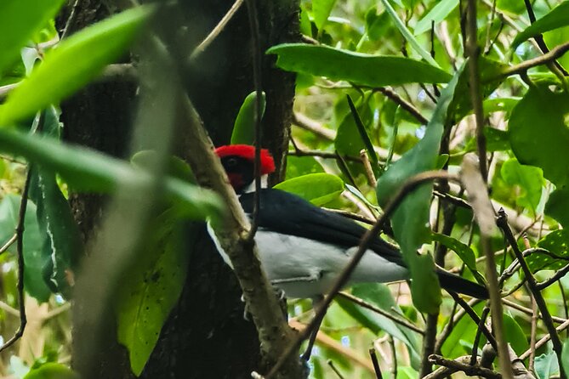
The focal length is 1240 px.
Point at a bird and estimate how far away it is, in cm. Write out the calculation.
Pixel: (313, 239)
Edges: (216, 152), (486, 297)
Apparent size = √((486 - 216)² + (297 - 152)²) = 306 px
Real size ≈ 15.8 cm
Distance from the camera = focal length × real size / apparent size = 1240 × 15.8 / 306 = 64.0 cm
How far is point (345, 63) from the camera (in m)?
0.465
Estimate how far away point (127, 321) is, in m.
0.502
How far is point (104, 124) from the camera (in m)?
0.566
